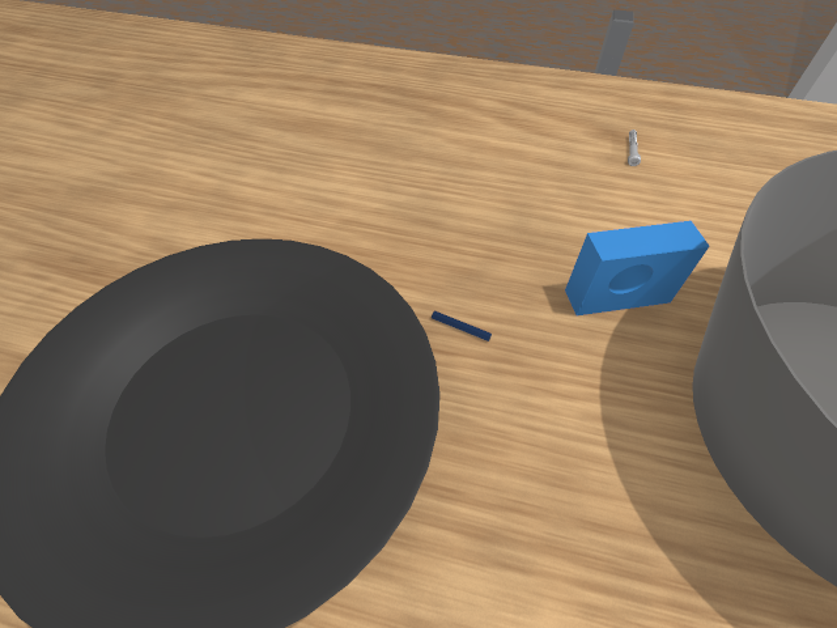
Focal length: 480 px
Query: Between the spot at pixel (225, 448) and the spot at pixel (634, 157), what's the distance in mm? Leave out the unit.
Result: 355
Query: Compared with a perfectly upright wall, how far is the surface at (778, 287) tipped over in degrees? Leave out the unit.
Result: 15
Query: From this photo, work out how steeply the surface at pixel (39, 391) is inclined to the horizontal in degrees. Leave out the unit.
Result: 23
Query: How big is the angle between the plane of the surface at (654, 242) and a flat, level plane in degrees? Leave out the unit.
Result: 0
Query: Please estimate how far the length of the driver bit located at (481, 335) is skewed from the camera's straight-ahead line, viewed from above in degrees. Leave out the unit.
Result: 64
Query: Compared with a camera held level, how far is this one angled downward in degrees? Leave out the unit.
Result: 54
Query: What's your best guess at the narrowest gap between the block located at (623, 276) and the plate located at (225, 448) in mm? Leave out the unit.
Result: 97
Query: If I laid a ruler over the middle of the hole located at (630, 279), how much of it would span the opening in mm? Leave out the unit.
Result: 25
